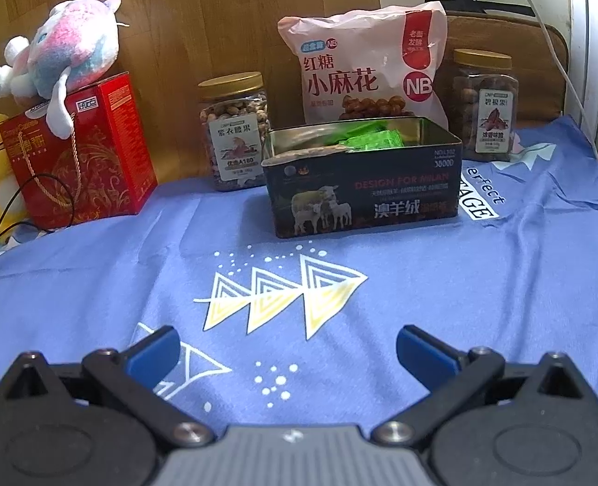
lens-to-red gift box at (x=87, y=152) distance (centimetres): 39.5
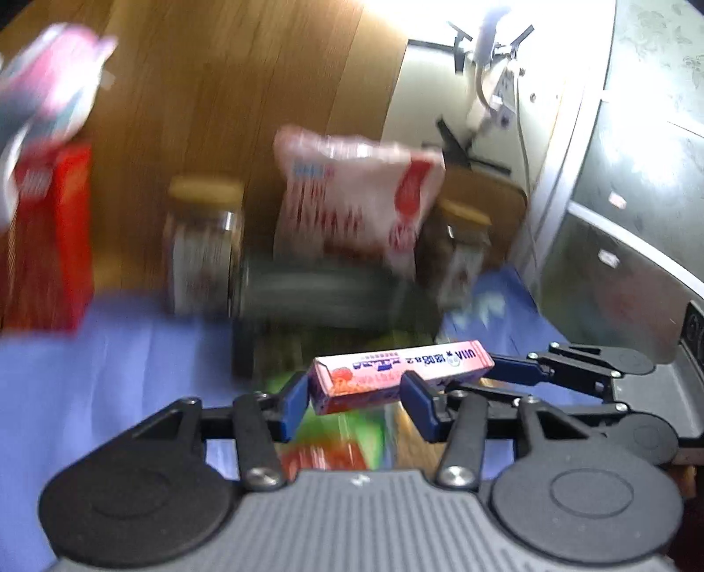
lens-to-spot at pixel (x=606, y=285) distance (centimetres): 51.3
